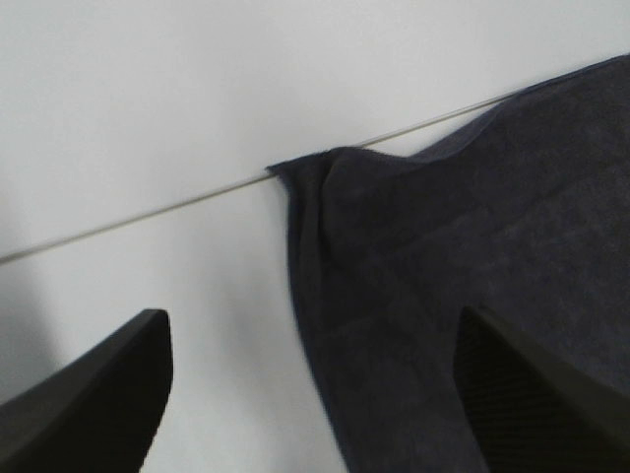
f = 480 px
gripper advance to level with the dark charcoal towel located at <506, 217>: 177 millimeters.
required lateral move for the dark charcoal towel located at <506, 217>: Right.
